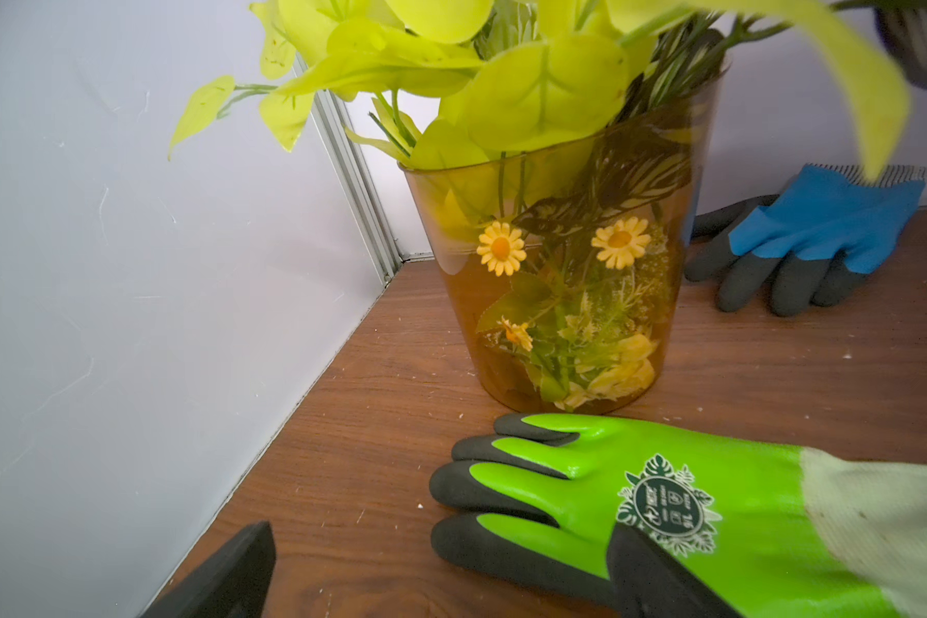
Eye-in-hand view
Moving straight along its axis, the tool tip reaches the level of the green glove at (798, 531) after 4 centimeters.
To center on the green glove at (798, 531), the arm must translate right.
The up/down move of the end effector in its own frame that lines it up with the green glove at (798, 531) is 5 centimeters down.
